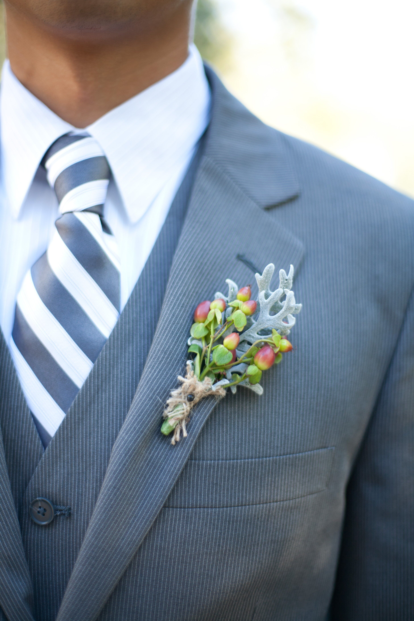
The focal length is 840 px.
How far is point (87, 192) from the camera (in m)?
0.550
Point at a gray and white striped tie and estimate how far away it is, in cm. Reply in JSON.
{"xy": [68, 285], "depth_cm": 53.0}
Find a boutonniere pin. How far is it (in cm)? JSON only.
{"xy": [233, 345], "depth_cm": 49.0}
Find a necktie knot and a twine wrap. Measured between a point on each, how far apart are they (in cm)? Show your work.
Necktie knot: at (77, 173), depth ~ 55.3 cm
Twine wrap: at (182, 403), depth ~ 49.2 cm
Offset in the image plane ~ 16.0 cm
Depth offset = 55.3 - 49.2 = 6.1 cm
Distance = sqrt(offset in the image plane**2 + depth offset**2) = sqrt(16.0**2 + 6.1**2) = 17.1 cm
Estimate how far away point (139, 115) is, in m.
0.576
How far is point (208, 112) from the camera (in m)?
0.622
